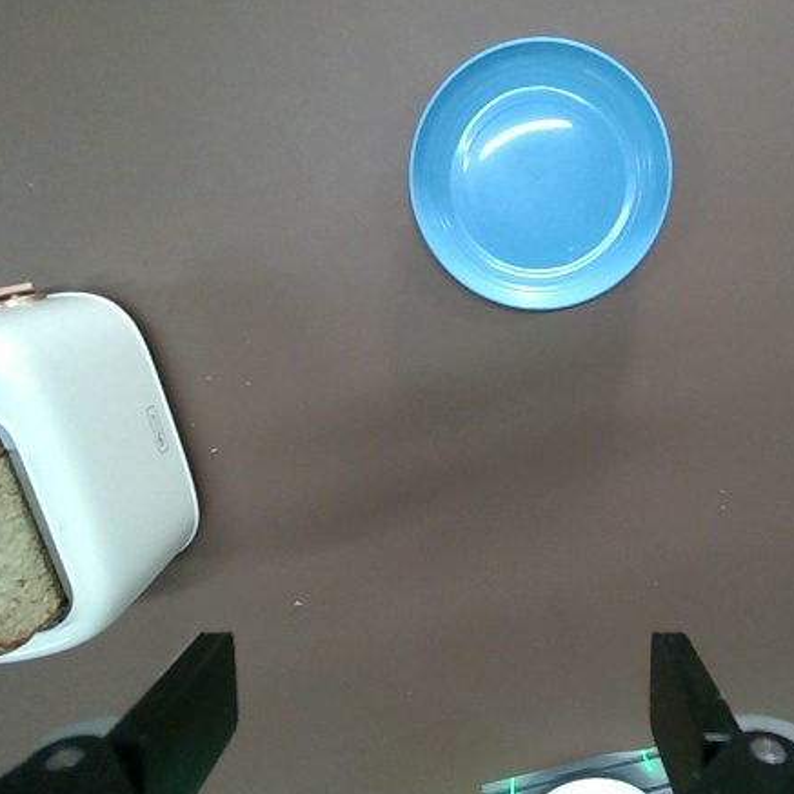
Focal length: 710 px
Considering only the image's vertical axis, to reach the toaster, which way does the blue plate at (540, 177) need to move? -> Down.
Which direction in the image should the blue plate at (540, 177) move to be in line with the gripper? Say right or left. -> Left.
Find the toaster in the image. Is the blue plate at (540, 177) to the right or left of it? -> Right.
